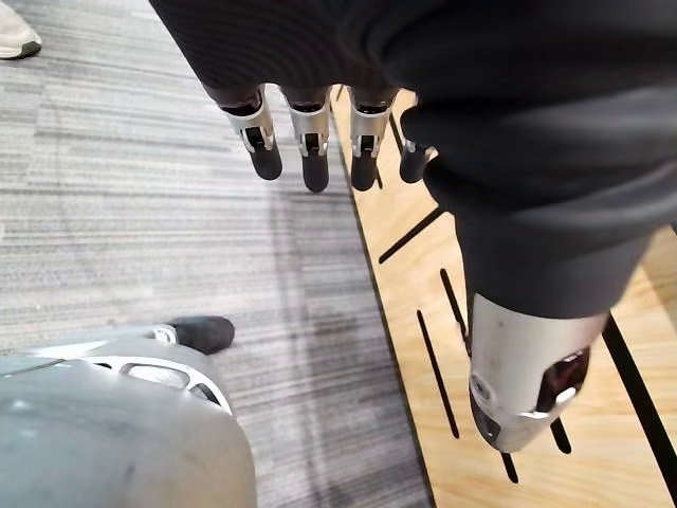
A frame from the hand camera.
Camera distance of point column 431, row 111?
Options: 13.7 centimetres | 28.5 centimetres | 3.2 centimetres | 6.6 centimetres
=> 6.6 centimetres
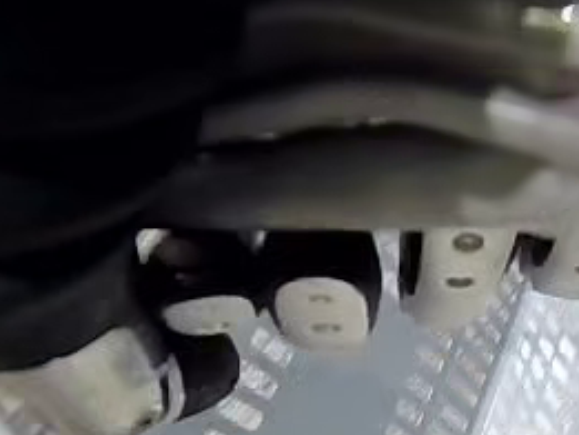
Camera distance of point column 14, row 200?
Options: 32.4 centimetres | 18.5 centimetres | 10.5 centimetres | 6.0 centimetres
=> 6.0 centimetres
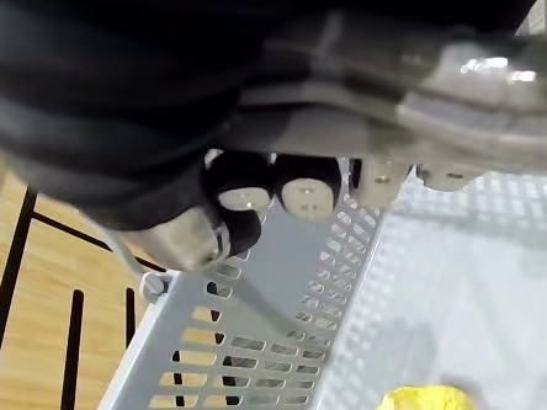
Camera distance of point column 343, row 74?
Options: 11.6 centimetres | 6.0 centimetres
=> 6.0 centimetres
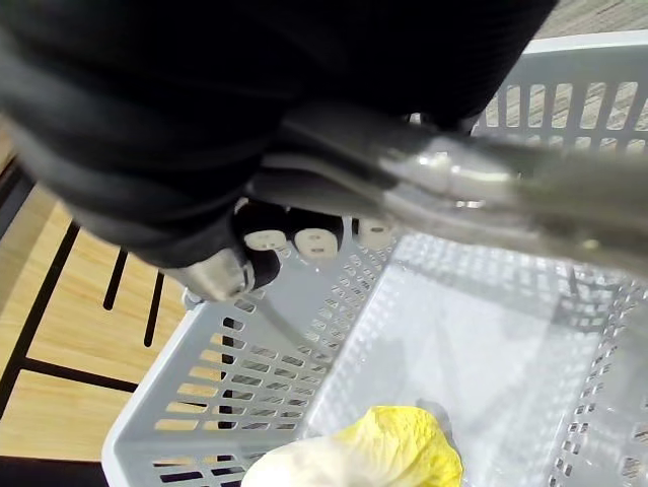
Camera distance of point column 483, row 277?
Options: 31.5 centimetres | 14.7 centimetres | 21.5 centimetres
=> 31.5 centimetres
